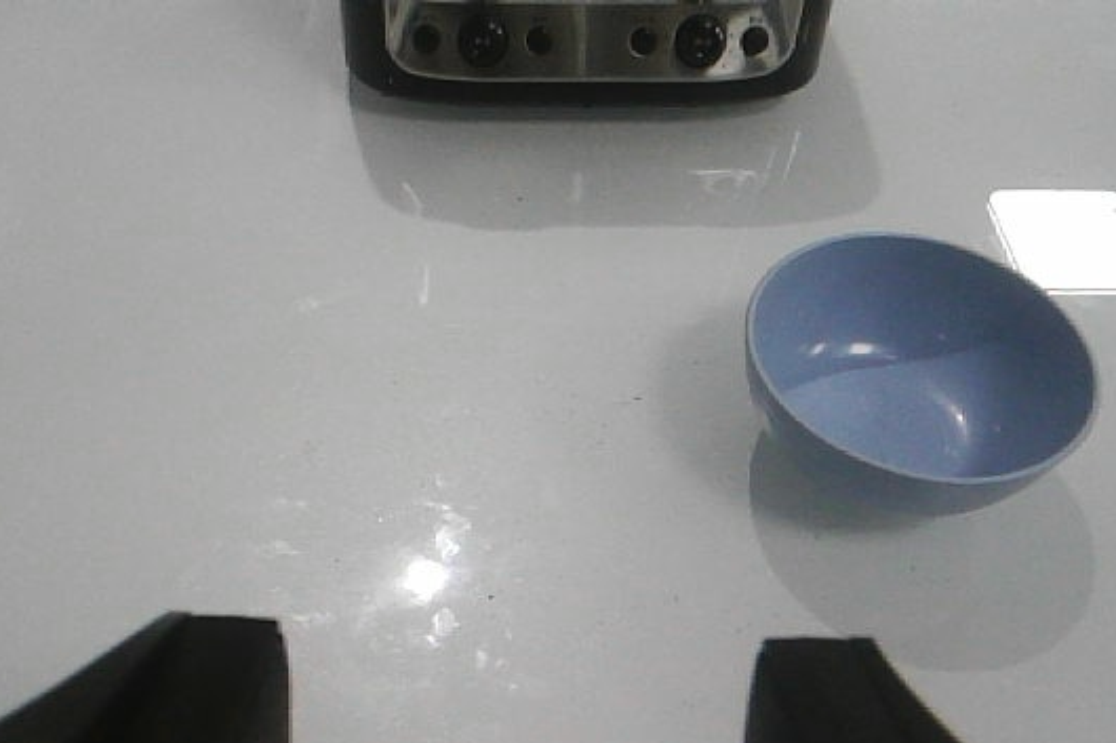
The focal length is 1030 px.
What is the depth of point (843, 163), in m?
0.572
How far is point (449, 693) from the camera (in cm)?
37.2
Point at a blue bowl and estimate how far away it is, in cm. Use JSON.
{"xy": [919, 377], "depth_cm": 46.3}
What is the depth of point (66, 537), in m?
0.409
